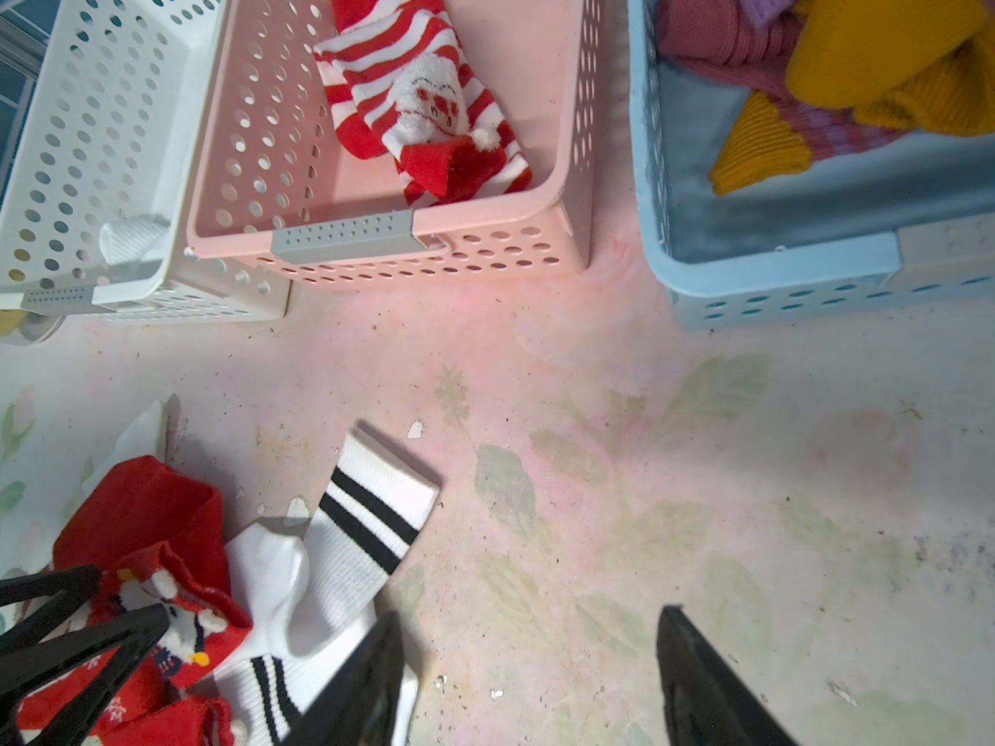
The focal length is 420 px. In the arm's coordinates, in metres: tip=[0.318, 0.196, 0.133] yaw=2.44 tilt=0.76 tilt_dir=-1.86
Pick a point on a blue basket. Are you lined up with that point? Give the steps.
Blue basket: at (992, 226)
Spot straight below the gripper: (609, 551)
Offset right in the image ≈ 0.116 m
Offset up in the image ≈ 0.090 m
Image right, in the arm's axes = (cos(yaw), sin(yaw)) = (cos(2.44), sin(2.44)) = (-0.764, 0.645)
Image up, in the arm's axes = (-sin(yaw), cos(yaw)) = (-0.645, -0.764)
Move = offset right · image right + offset up · image up = 0.116 · (-0.764, 0.645) + 0.090 · (-0.645, -0.764) = (-0.147, 0.006) m
Goal = tip + move = (0.318, 0.196) + (-0.147, 0.006) = (0.171, 0.202) m
Length of the move = √((-0.147)² + 0.006²) = 0.147 m
Lined up (within 0.02 m)? 0.147 ≥ 0.02, so no
